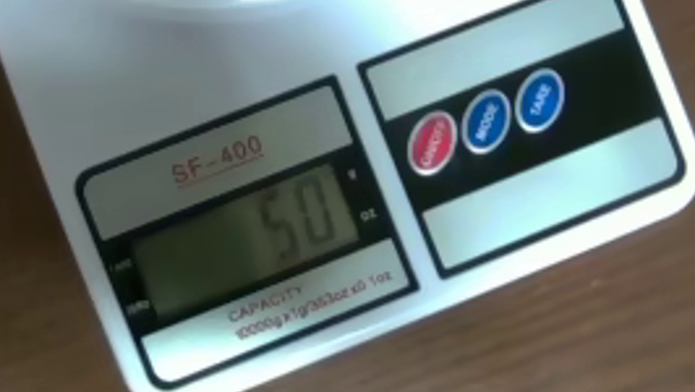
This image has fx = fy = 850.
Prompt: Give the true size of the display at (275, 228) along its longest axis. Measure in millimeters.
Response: About 51mm.

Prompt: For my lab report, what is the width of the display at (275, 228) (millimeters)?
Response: Roughly 21mm.

